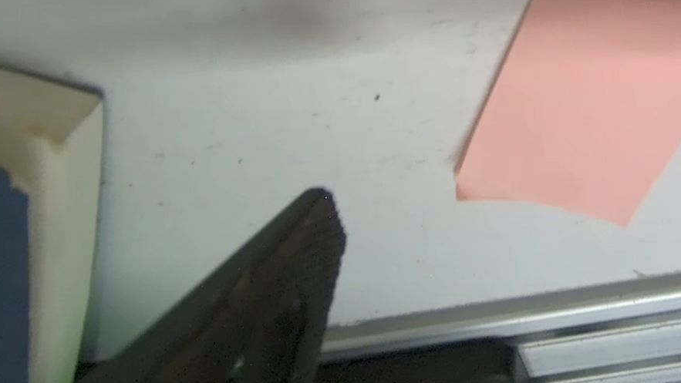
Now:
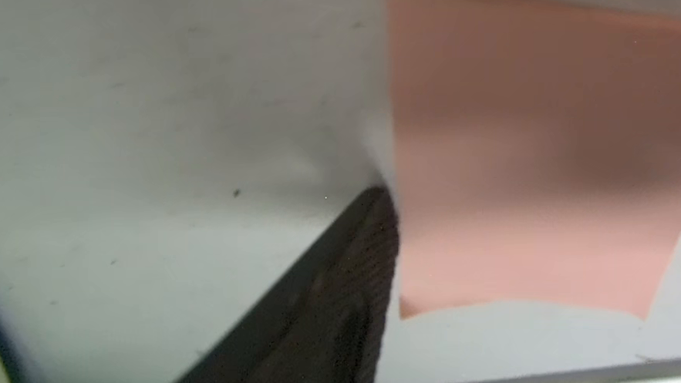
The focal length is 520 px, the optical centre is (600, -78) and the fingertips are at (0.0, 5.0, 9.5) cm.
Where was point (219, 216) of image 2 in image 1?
[352, 120]
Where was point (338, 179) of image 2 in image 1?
[458, 91]
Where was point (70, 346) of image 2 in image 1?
[145, 255]
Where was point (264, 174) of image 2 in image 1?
[404, 82]
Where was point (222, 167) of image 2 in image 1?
[379, 72]
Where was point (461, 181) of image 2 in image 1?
[539, 92]
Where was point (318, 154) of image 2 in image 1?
[449, 69]
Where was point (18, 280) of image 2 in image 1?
[142, 178]
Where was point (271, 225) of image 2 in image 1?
[390, 130]
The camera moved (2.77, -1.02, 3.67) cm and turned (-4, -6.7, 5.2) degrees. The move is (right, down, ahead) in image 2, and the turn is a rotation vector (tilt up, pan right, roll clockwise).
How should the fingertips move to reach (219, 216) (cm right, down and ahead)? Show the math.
In image 1: (352, 120)
Lens distortion: small
Without the rotation = (352, 120) rotated by (4, 6.7, -5.2) degrees = (444, 89)
Parallax in x = 444 - 219 = 225 px
Pixels from centre = 444 - 600 = -156 px
Depth = (focal length * move right - pixels from centre * move ahead) / parallax = (520 * 2.77 - (-156) * 3.67) / 225 = (1440.4 - (-572.52)) / 225 = 2012.92 / 225 = 8.9 cm
Right of the camera ~ -6.6 cm
Down from the camera ~ 4.8 cm
Offset = (right, down, depth) - fingertips = (-6.6, 4.8, 8.9) - (0.0, 5.0, 9.5) = (-6.6, -0.2, -0.6) cm
Between the fingers? no
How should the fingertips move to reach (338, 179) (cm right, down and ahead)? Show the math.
In image 1: (458, 91)
Lens distortion: small
Without the rotation = (458, 91) rotated by (4, 6.7, -5.2) degrees = (537, 57)
Parallax in x = 537 - 338 = 199 px
Pixels from centre = 537 - 600 = -63 px
Depth = (focal length * move right - pixels from centre * move ahead) / parallax = (520 * 2.77 - (-63) * 3.67) / 199 = (1440.4 - (-231.21)) / 199 = 1671.61 / 199 = 8.4 cm
Right of the camera ~ -4.2 cm
Down from the camera ~ 3.9 cm
Offset = (right, down, depth) - fingertips = (-4.2, 3.9, 8.4) - (0.0, 5.0, 9.5) = (-4.2, -1.1, -1.1) cm
Between the fingers? maybe
